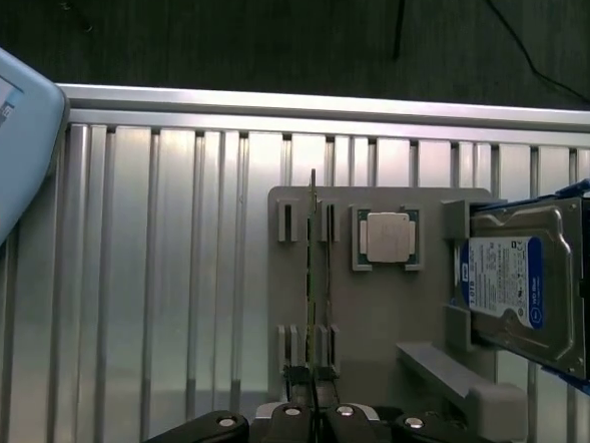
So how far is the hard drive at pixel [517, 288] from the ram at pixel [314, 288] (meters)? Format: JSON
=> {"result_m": 0.159}
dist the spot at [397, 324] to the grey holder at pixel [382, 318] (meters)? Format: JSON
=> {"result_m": 0.015}
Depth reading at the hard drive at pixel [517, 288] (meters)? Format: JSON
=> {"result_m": 0.269}
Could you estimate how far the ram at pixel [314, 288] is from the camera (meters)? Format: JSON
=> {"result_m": 0.351}
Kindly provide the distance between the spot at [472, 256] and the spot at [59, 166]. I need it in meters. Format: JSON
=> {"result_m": 0.367}
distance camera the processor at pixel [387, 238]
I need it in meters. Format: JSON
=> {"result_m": 0.346}
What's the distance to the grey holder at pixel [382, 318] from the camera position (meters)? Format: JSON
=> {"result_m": 0.355}
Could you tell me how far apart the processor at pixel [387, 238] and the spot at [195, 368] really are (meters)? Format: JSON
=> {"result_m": 0.205}
